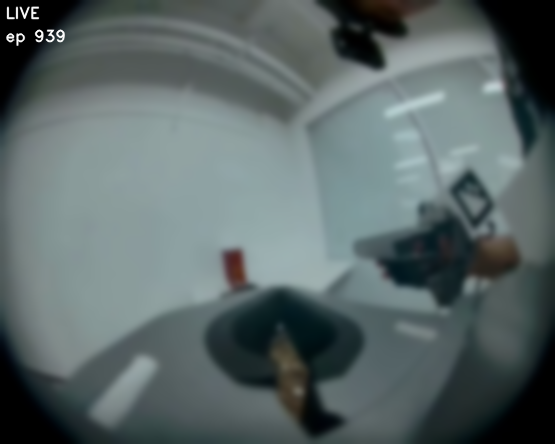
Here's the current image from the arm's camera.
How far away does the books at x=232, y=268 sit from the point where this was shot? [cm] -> Close to 79.9 cm.
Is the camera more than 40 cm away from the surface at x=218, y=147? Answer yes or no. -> yes
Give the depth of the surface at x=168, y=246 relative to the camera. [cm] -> The depth is 69.1 cm.
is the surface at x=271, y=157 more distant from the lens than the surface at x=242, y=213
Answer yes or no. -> yes
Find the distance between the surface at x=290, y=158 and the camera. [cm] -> 154.8 cm or so.
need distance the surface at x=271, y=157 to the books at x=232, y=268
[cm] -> Looks like 117.4 cm.
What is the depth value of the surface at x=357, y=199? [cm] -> Approximately 105.3 cm.
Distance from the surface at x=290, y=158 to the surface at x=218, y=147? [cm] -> The distance is about 90.1 cm.
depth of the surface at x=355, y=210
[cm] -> Looks like 107.0 cm.
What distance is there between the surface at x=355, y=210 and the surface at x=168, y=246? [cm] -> roughly 147.5 cm
